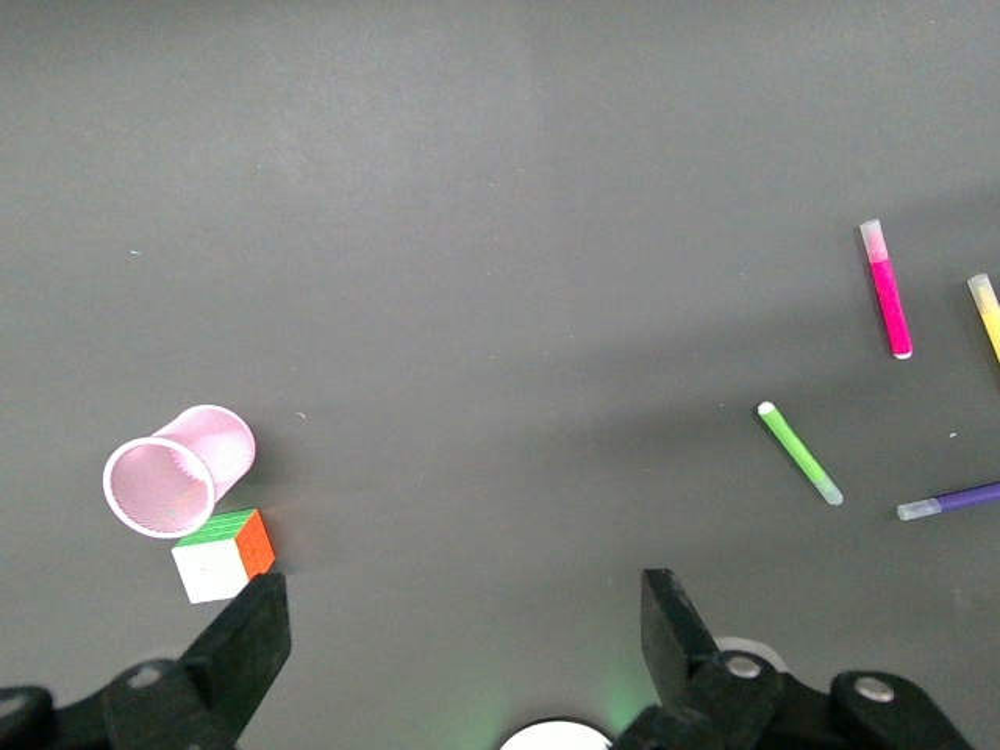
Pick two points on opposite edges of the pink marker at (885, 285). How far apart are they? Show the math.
Actual size: about 13.2 cm
Endpoints: (869, 221), (904, 358)
Size in pixels = sqrt((904 - 869)^2 + (358 - 221)^2) = 141 px
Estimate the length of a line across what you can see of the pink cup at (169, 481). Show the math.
Actual size: about 12.9 cm
Endpoints: (115, 512), (252, 436)
Size in pixels = sqrt((252 - 115)^2 + (512 - 436)^2) = 157 px
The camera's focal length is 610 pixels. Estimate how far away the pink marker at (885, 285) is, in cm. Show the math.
Distance = focal length * actual size / size in pixels = 610 * 13.2 / 141 = 57.1 cm
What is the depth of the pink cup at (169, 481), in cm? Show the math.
Distance = focal length * actual size / size in pixels = 610 * 12.9 / 157 = 50.1 cm
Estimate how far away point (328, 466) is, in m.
0.59
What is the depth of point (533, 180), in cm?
52.1
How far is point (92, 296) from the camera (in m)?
0.55
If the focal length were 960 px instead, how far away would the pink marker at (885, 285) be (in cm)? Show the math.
Distance = focal length * actual size / size in pixels = 960 * 13.2 / 141 = 89.9 cm
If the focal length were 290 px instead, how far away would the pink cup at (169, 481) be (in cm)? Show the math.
Distance = focal length * actual size / size in pixels = 290 * 12.9 / 157 = 23.8 cm
